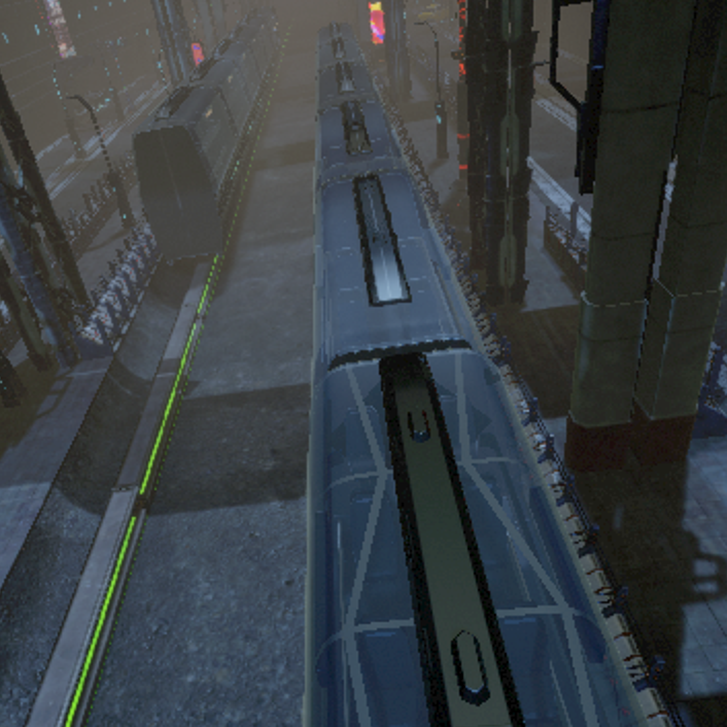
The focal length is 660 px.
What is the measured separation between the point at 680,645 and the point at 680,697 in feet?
2.91

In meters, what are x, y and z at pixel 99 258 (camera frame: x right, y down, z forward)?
(-11.32, -4.37, 28.14)

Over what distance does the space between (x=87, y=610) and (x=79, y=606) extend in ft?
0.78

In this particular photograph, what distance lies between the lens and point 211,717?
1048 centimetres

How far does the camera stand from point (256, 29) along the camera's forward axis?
2250 inches

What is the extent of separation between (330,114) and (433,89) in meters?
24.7

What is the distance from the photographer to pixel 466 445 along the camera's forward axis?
6718mm

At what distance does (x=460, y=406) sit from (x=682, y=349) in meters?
6.33

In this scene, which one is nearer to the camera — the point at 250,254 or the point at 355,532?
the point at 355,532

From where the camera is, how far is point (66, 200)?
37132 millimetres

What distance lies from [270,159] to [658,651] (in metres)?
38.5

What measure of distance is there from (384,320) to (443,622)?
9069 mm

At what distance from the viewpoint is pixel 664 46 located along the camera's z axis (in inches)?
375

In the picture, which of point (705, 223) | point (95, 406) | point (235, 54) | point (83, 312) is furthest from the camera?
point (235, 54)

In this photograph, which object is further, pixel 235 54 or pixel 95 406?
pixel 235 54

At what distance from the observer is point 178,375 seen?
20365 mm

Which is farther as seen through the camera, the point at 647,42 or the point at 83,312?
the point at 83,312

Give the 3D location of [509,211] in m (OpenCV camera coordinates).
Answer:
(3.79, -3.91, 18.52)

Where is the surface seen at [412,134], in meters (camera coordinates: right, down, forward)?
(2.52, -12.17, 38.21)

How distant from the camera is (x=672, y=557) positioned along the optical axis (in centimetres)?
1123

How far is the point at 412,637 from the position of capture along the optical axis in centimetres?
681

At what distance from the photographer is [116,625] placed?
12.4 m

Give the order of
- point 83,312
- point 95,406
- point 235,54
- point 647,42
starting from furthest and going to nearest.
point 235,54, point 83,312, point 95,406, point 647,42
